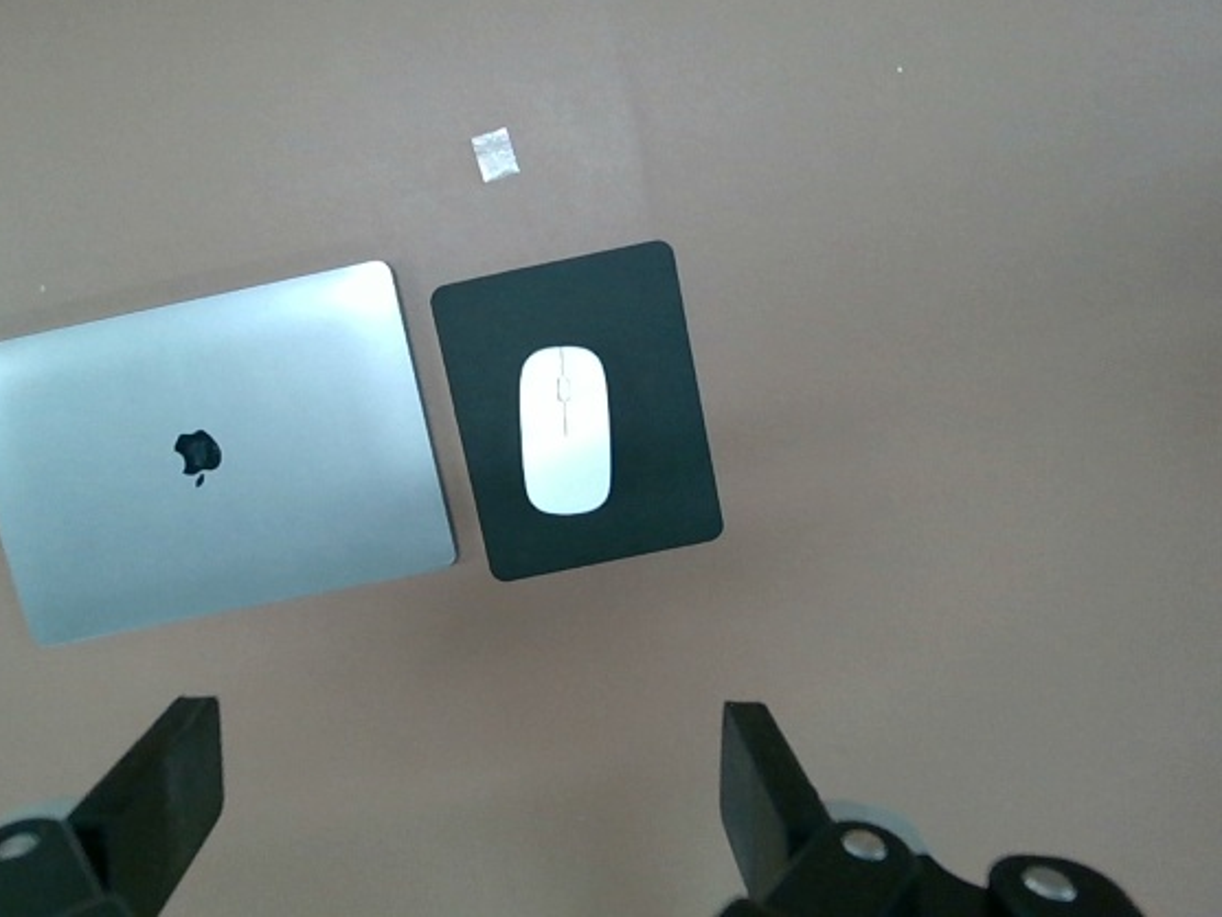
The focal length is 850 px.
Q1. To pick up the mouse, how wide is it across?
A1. 6 centimetres

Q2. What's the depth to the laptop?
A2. 57 centimetres

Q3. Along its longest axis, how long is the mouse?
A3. 11 centimetres

